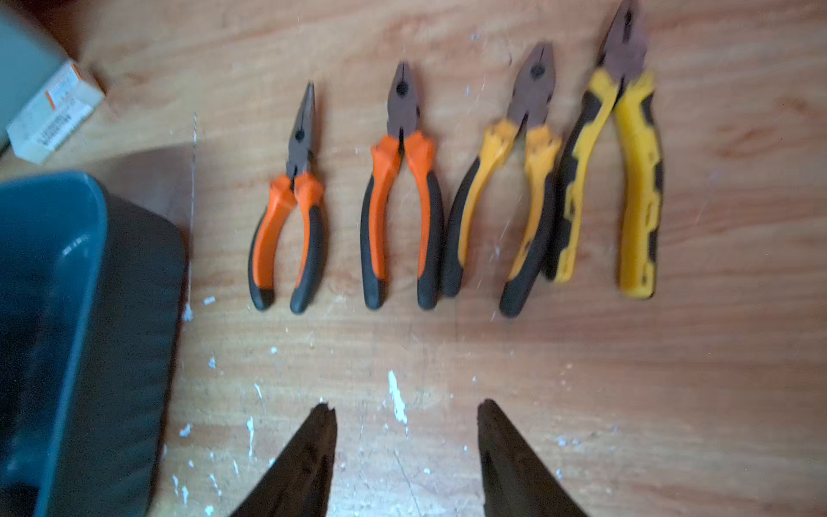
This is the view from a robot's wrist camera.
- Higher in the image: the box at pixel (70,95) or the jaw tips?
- In the image, the box at pixel (70,95) appears higher than the jaw tips.
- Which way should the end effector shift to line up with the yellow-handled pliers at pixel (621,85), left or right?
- I'm going with right.
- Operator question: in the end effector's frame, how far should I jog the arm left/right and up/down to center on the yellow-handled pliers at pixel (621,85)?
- Go 12.9 centimetres right and 9.5 centimetres up.
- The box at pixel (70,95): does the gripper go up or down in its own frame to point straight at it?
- It's up in the gripper's frame.
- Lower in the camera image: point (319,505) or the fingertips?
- In the camera image, point (319,505) appears lower than the fingertips.
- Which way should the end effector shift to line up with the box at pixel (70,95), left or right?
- I'm going with left.
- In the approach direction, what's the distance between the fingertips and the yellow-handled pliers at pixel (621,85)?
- Looks like 13.7 centimetres.
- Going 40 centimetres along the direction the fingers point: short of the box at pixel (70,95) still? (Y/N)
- N.
